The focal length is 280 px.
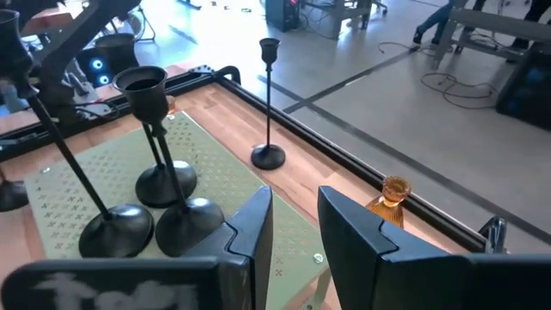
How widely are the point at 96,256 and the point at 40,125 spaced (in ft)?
1.699

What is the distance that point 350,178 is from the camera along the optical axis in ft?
1.742

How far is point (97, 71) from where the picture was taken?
79.85 inches

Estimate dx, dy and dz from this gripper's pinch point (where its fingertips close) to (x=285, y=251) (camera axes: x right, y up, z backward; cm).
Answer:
(0.0, -7.6, -16.1)

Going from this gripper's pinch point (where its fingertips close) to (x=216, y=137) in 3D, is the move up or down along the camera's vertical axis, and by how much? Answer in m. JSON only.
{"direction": "up", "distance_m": 0.053}

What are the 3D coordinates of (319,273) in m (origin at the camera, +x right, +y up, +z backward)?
(0.042, -0.111, -0.257)

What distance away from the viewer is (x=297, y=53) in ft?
10.183

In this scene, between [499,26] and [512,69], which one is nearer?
[499,26]

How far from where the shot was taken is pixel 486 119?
2.166 meters

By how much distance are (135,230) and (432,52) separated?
11.774 feet

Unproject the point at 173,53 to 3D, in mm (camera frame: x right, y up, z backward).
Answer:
(-1121, 1103, -3105)

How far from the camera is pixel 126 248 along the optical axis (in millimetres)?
260

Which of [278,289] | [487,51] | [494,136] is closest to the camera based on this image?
[278,289]

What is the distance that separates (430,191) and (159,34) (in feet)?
11.590

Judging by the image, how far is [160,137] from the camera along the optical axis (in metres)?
0.203

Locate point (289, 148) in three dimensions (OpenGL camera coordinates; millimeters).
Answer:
(32, 10, -593)

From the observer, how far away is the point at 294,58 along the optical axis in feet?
9.867

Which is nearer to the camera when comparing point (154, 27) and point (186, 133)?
point (186, 133)

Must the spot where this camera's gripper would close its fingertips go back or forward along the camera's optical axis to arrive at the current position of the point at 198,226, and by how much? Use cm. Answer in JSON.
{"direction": "forward", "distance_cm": 16.2}

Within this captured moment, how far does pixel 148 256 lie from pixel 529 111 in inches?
109.66

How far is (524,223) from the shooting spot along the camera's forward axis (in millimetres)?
1463

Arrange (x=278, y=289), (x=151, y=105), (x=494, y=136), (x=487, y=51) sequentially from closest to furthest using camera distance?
1. (x=151, y=105)
2. (x=278, y=289)
3. (x=494, y=136)
4. (x=487, y=51)

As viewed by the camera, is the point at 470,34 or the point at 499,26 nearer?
the point at 499,26

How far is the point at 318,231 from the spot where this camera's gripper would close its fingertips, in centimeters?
19.2

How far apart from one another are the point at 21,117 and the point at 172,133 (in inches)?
19.94

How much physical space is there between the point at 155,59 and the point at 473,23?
2994 mm

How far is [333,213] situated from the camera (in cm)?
8.5
